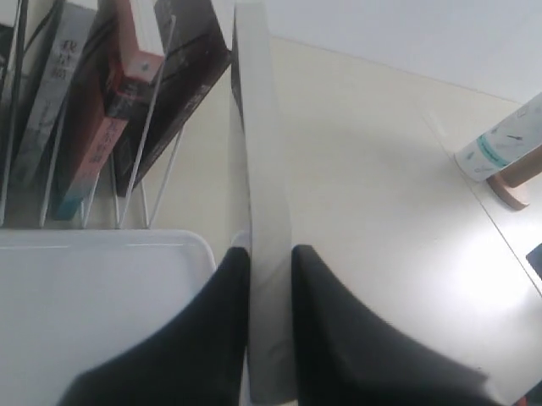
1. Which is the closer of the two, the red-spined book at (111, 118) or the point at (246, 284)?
point at (246, 284)
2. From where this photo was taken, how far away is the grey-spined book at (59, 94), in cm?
29.7
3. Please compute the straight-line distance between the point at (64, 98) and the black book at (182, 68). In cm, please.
9.4
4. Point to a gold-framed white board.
not in the image
